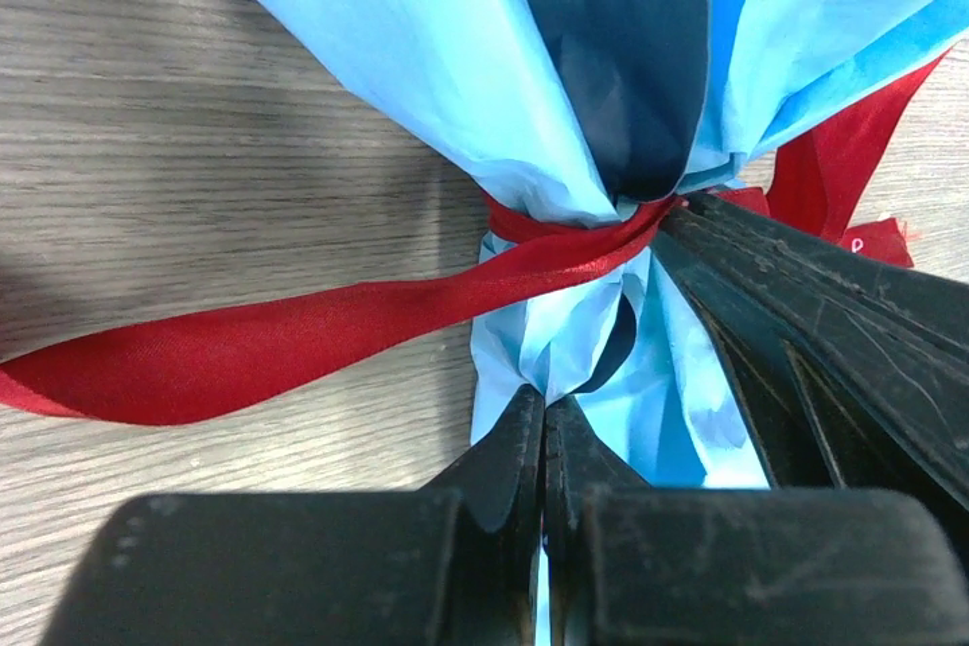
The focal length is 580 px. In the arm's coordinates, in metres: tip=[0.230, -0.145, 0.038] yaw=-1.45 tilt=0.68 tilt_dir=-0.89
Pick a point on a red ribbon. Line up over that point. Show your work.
Red ribbon: at (172, 370)
Where the gripper would land: (484, 346)
Gap right in the image ≈ -0.073 m
Gap up in the image ≈ 0.028 m, ignoring height (the point only appears below the landing spot because of the viewpoint)
Image right, in the arm's axes = (cos(yaw), sin(yaw)) = (cos(-1.45), sin(-1.45)) = (0.121, -0.993)
Image up, in the arm's axes = (-sin(yaw), cos(yaw)) = (0.993, 0.121)
Move = gap right × image right + gap up × image up = -0.073 × (0.121, -0.993) + 0.028 × (0.993, 0.121) = (0.019, 0.076) m
Goal = tip + move = (0.230, -0.145) + (0.019, 0.076) = (0.249, -0.069) m
Distance to move = √(0.019² + 0.076²) = 0.078 m
Lined up to begin with (within 0.02 m)? 0.078 ≥ 0.02, so no
